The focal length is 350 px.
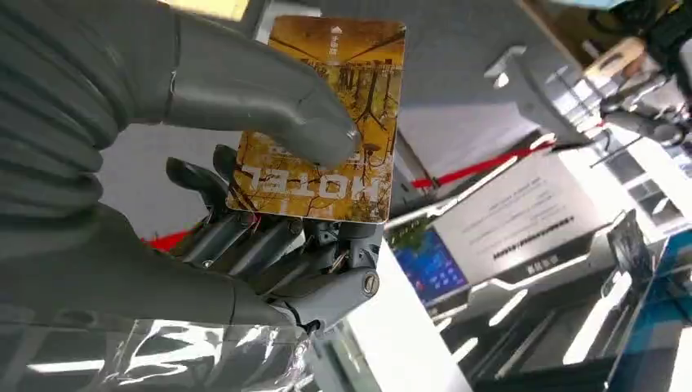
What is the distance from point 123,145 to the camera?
1.68 m

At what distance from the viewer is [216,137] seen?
6.619 ft

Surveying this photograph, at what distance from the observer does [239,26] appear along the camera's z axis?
1451 mm

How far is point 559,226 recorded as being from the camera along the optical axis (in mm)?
6907

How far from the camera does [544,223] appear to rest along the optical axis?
23.126 ft

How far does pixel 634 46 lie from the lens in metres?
1.85

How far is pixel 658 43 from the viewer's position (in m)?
1.43
